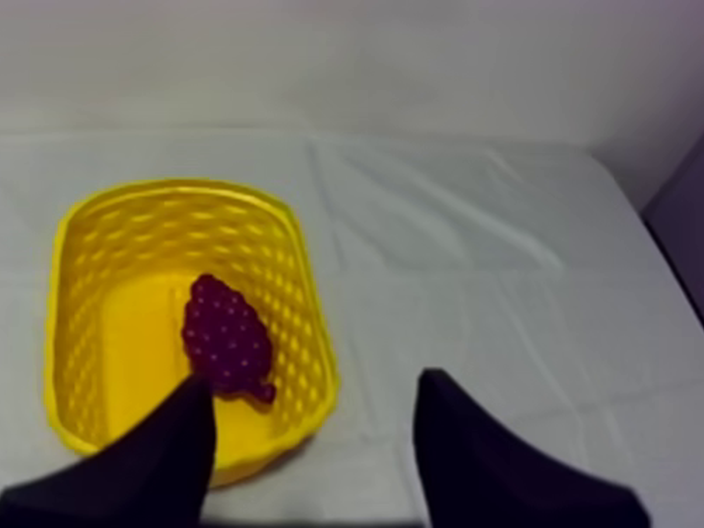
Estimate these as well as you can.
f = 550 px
Pixel [56, 100] or pixel [318, 110], which one's closer? Depth-wise, of pixel [318, 110] and pixel [56, 100], the nearer is pixel [56, 100].
What depth does the camera see pixel [65, 49] at? From the look of it, pixel [65, 49] is 46.3 cm from the camera.
At what distance from the camera does the grapes located at [224, 337] appear? From the look of it, the grapes located at [224, 337] are 38.4 cm from the camera.
camera to the basket located at [103, 281] distance pls The photo places the basket located at [103, 281] at a depth of 40.2 cm.
Pixel [620, 323] — depth? The estimated depth of pixel [620, 323] from the camera is 56.3 cm.
Range to pixel [618, 355]? From the viewpoint of this photo, pixel [618, 355] is 53.3 cm away.
How far from the camera would you say pixel [259, 313] is? Pixel [259, 313] lies at roughly 42.8 cm from the camera.
In this picture, how far from the camera is pixel [232, 188]? Pixel [232, 188] appears at a camera distance of 39.9 cm.
